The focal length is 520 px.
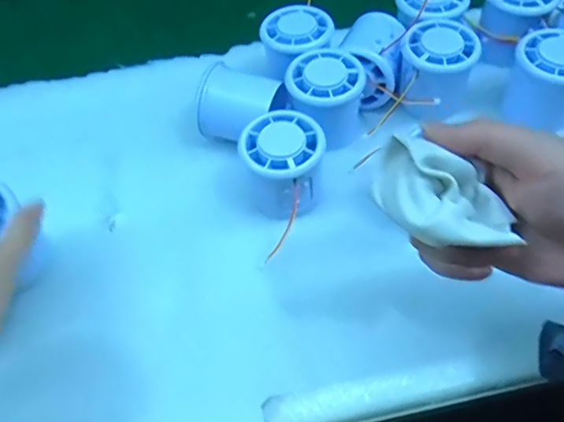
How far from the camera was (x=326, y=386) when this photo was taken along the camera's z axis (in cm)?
30.9

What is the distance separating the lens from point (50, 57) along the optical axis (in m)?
0.764

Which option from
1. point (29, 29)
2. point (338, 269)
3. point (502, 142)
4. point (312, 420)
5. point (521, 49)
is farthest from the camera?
point (29, 29)

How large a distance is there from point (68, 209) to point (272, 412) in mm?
210

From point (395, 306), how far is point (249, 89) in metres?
0.182

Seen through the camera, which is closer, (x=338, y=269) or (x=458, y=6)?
(x=338, y=269)

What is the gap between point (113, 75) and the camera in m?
0.474

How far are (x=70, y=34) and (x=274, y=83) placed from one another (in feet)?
1.679

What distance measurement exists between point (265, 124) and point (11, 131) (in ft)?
0.799

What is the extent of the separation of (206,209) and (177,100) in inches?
5.11

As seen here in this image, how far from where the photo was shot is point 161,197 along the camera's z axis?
15.29 inches

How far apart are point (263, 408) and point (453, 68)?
0.865ft

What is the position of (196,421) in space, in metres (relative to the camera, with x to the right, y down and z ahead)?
(-0.050, 0.123, 0.305)

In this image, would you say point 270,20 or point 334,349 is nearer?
point 334,349

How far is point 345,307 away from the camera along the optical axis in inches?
13.11

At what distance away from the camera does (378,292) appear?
0.334 m

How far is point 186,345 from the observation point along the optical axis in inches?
12.99

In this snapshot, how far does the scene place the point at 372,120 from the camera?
0.416m

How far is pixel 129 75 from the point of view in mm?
473

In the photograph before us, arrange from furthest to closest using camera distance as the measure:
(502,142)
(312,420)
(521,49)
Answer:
1. (521,49)
2. (312,420)
3. (502,142)

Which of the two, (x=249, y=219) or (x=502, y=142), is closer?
(x=502, y=142)

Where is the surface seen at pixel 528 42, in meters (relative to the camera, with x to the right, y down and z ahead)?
(0.181, -0.124, 0.380)

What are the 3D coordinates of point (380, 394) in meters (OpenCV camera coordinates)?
(0.058, 0.108, 0.305)
